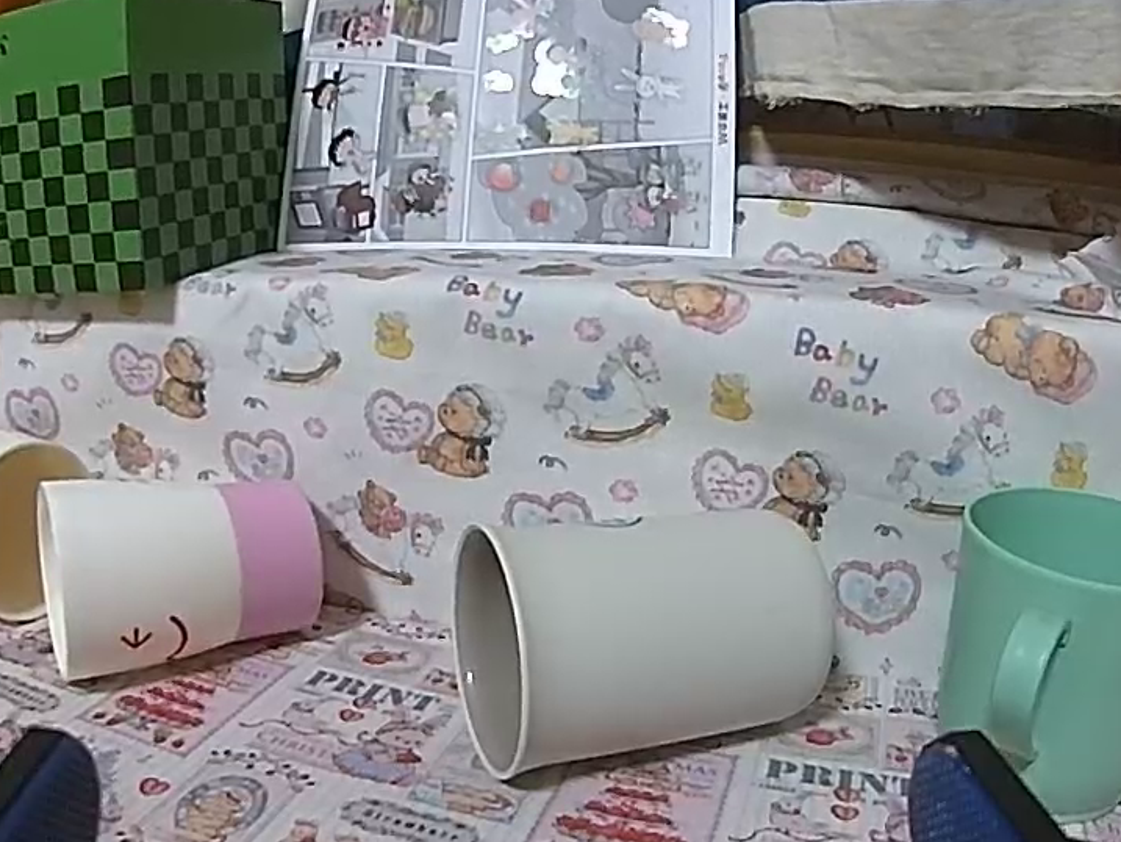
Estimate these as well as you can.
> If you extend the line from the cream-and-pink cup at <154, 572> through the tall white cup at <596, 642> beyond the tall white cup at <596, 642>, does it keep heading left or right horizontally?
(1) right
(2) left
(1)
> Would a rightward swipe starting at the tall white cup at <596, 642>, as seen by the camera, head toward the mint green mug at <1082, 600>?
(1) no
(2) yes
(2)
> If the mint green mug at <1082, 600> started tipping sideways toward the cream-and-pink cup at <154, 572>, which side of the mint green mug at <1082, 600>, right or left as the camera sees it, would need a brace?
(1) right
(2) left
(2)
